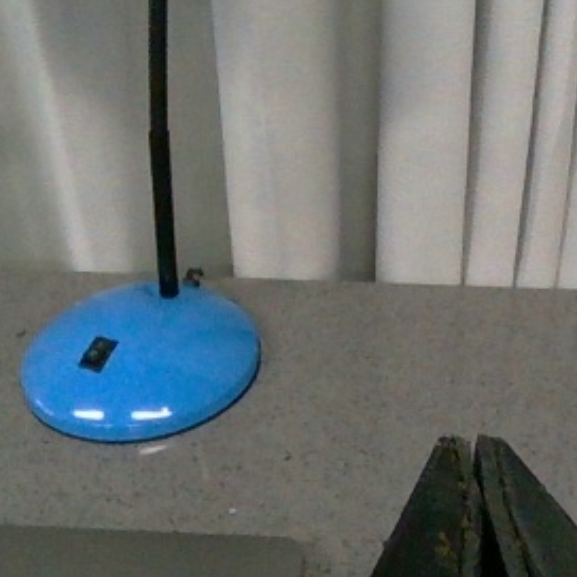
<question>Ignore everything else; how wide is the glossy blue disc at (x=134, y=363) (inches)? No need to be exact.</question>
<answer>5</answer>
